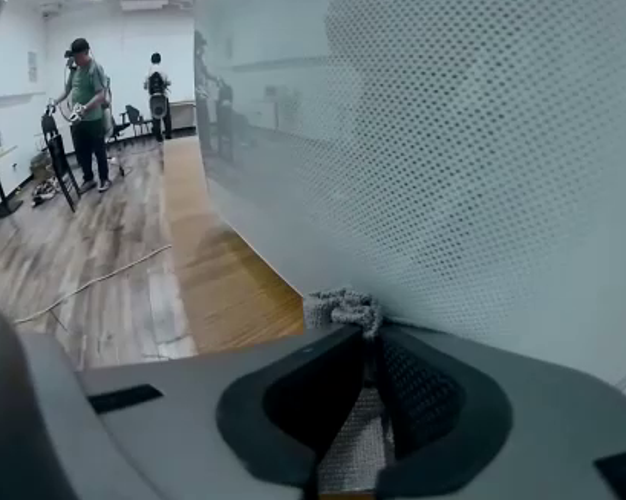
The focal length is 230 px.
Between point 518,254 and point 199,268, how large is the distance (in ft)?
0.818

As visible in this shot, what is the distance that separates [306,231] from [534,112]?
124mm

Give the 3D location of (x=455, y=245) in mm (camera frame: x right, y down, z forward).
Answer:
(54, 0, 78)

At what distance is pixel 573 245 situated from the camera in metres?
0.043

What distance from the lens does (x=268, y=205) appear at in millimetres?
166

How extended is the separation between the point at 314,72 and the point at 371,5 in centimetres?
4.4

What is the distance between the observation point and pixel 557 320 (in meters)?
0.054

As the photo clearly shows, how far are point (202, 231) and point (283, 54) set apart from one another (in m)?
0.231

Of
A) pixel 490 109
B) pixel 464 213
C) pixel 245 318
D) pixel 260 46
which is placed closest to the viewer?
pixel 490 109

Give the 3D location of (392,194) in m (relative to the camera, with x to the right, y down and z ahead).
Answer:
(0.031, -0.022, 0.088)

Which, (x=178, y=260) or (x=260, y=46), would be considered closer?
(x=260, y=46)

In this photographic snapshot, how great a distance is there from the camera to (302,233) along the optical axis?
0.477ft

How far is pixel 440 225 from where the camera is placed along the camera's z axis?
0.258ft

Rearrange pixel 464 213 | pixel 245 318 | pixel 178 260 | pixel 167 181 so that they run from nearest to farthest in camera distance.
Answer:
1. pixel 464 213
2. pixel 245 318
3. pixel 178 260
4. pixel 167 181

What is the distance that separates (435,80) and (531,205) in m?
0.052

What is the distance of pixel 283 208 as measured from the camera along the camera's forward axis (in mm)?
154

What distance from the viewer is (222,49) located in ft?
0.464

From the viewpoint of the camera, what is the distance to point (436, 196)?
0.074 meters

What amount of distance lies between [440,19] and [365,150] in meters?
0.057

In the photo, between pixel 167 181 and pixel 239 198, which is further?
pixel 167 181

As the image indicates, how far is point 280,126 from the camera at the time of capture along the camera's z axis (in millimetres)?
117

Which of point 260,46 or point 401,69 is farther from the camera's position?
point 260,46

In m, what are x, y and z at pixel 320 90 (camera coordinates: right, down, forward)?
(0.000, -0.072, 0.093)
